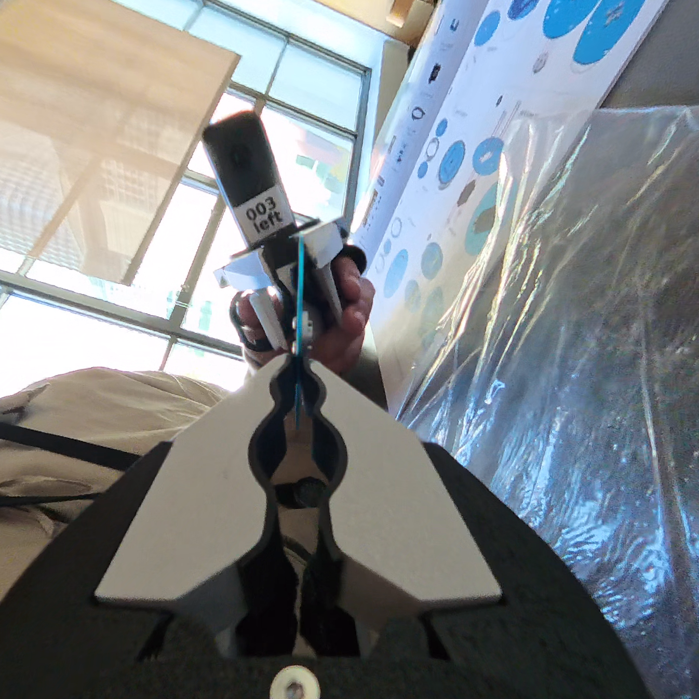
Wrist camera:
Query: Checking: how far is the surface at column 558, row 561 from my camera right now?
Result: Somewhere near 6.9 cm.
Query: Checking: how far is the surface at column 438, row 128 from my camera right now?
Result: Somewhere near 35.9 cm.
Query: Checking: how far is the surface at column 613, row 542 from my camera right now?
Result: Somewhere near 11.2 cm.
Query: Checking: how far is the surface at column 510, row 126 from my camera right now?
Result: Somewhere near 25.1 cm.
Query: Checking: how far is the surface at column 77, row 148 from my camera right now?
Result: Somewhere near 222.5 cm.
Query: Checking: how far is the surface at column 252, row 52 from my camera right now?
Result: Somewhere near 399.5 cm.
